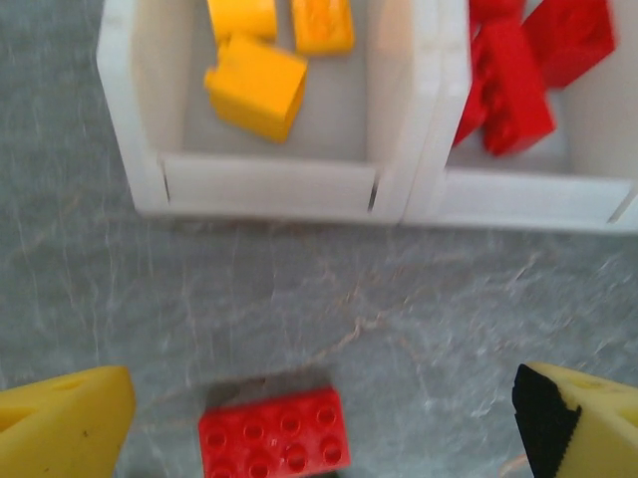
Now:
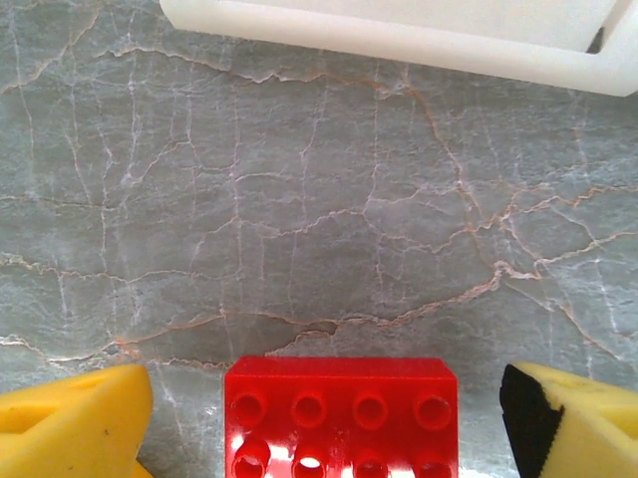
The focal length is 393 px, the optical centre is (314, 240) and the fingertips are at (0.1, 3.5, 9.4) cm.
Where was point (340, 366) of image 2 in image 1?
[269, 403]
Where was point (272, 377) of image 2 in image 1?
[229, 418]
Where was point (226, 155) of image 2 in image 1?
[178, 279]
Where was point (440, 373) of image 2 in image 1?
[330, 393]
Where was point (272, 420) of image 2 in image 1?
[231, 445]
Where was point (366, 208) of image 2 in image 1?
[272, 299]
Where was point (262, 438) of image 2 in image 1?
[227, 458]
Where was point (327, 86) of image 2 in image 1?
[238, 227]
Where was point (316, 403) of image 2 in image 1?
[258, 428]
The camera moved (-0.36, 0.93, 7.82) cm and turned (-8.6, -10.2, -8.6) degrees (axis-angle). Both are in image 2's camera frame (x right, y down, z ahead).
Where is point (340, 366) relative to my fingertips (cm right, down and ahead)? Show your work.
Same point in image 1: (269, 403)
Lens distortion: small
Corrected for the turn = (269, 403) rotated by (8.6, 10.2, 8.6) degrees = (321, 334)
Parallax in y = 334 − 366 = -32 px
Pixels from centre = 334 − 240 = 94 px
Depth = (focal length × move down − pixels from centre × move ahead) ÷ parallax = (393 × 0.93 − 94 × 7.82) ÷ (-32) = (365.49 − 735.08) ÷ (-32) = -369.59 ÷ (-32) = 11.5 cm
Right of the camera = (x − centre x) × depth ÷ focal length = (340 − 314) × 11.5 ÷ 393 = 0.8 cm
Down from the camera = (y − centre y) × depth ÷ focal length = (366 − 240) × 11.5 ÷ 393 = 3.7 cm
From the fingertips = (right, down, depth) − fingertips = (0.8, 3.7, 11.5) − (0.1, 3.5, 9.4) = (0.7, 0.2, 2.1) cm
Between the fingers? no
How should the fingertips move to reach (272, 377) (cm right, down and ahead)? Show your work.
Same point in image 1: (229, 418)
Lens distortion: small
Corrected for the turn = (229, 418) rotated by (8.6, 10.2, 8.6) degrees = (283, 339)
Parallax in y = 339 − 377 = -38 px
Pixels from centre = 339 − 240 = 99 px
Depth = (focal length × move down − pixels from centre × move ahead) ÷ parallax = (393 × 0.93 − 99 × 7.82) ÷ (-38) = (365.49 − 774.18) ÷ (-38) = -408.69 ÷ (-38) = 10.8 cm
Right of the camera = (x − centre x) × depth ÷ focal length = (272 − 314) × 10.8 ÷ 393 = -1.2 cm
Down from the camera = (y − centre y) × depth ÷ focal length = (377 − 240) × 10.8 ÷ 393 = 3.8 cm
From the fingertips = (right, down, depth) − fingertips = (-1.2, 3.8, 10.8) − (0.1, 3.5, 9.4) = (-1.3, 0.3, 1.4) cm
Between the fingers? maybe
